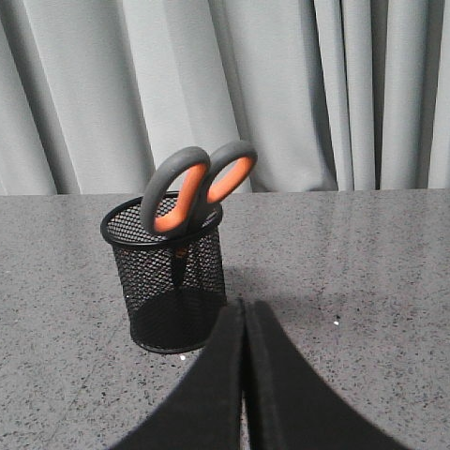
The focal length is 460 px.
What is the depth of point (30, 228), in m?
0.562
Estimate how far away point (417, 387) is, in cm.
29.4
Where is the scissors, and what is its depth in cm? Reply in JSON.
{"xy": [200, 194], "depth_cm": 27.8}
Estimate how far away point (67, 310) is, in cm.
40.2
